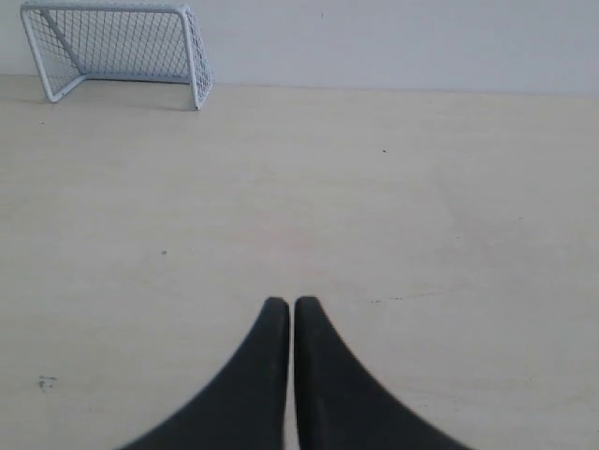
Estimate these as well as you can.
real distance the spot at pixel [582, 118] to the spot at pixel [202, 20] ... 49.9 centimeters
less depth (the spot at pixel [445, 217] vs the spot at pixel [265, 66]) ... The spot at pixel [445, 217]
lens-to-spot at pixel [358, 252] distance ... 38.5 centimeters
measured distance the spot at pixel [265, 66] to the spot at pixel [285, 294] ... 39.2 centimeters
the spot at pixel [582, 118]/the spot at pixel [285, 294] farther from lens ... The spot at pixel [582, 118]
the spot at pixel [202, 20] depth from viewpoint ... 60.6 centimeters
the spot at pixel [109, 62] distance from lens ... 64.7 centimeters
